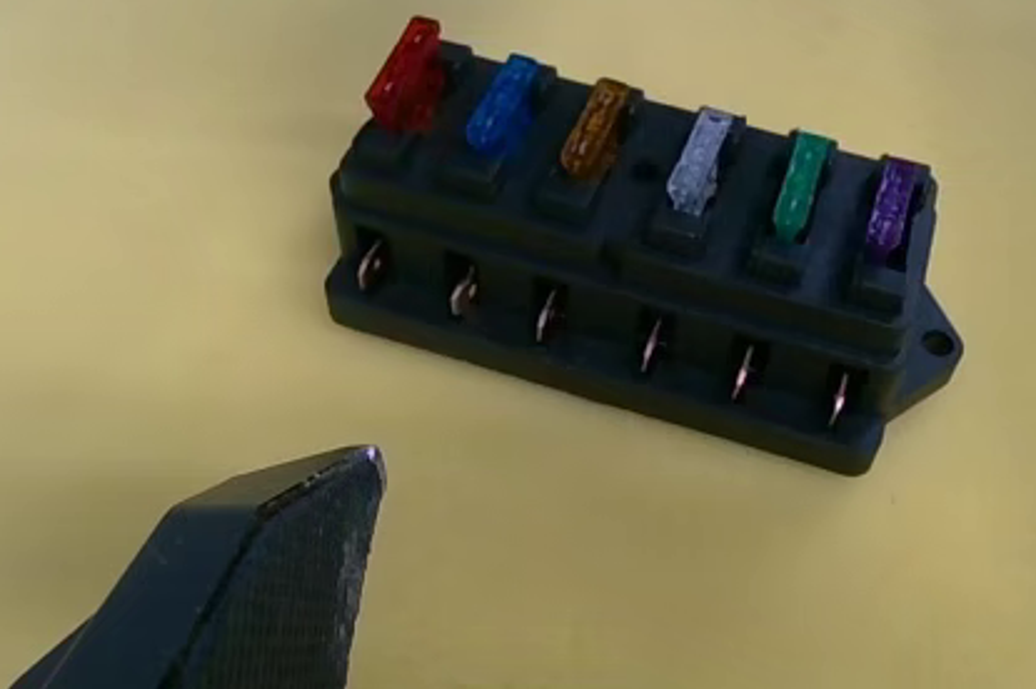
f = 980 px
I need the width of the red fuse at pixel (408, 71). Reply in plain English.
For the red fuse at pixel (408, 71), the width is 1.0 centimeters.
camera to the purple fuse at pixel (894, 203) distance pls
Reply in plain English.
The depth of the purple fuse at pixel (894, 203) is 14.9 centimeters.
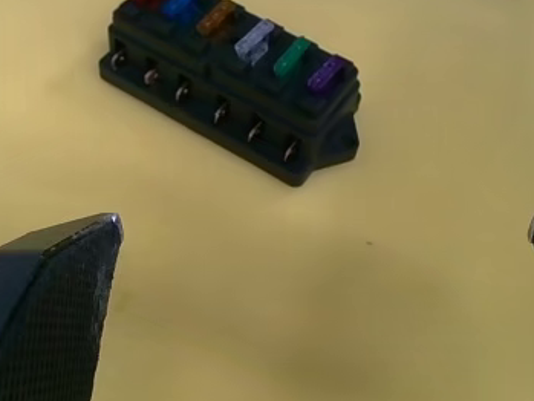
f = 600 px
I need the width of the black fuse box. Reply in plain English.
For the black fuse box, the width is 4.7 centimeters.
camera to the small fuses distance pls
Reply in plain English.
The depth of the small fuses is 21.9 centimeters.
